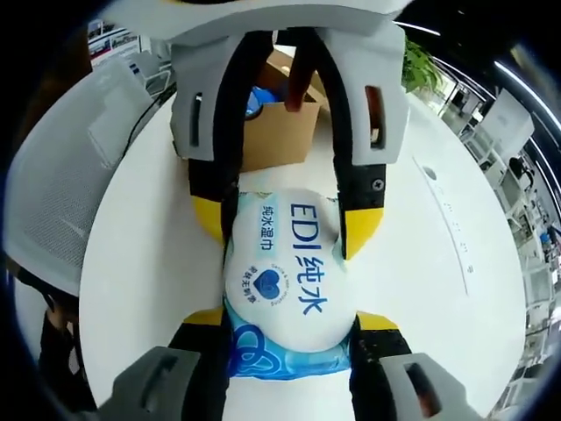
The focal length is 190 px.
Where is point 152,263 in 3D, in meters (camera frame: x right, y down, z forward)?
(-0.140, 0.038, 0.149)

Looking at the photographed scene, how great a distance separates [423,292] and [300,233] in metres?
0.187

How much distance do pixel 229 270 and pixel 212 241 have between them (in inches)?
3.25

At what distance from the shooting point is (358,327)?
0.080 m

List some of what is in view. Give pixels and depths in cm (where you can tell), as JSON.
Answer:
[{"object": "table", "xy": [422, 264], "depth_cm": 19.4}, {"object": "open cardboard shoe box", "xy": [276, 132], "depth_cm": 18.1}, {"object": "potted plant", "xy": [422, 66]}, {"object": "grey mesh chair", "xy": [69, 193]}]

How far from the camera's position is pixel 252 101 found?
210 millimetres

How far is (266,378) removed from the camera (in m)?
0.086

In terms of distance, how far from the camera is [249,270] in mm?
99

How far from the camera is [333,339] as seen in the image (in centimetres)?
8.6

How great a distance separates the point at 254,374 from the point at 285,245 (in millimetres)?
82

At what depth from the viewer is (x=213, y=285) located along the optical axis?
0.498 ft

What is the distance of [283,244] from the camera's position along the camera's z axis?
11.0 cm

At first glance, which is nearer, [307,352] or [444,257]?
[307,352]

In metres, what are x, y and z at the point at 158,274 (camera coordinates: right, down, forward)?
(-0.130, 0.048, 0.146)

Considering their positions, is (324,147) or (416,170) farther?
(416,170)

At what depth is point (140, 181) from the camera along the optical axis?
0.192 metres

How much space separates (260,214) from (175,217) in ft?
0.397

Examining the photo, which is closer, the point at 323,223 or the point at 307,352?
the point at 307,352
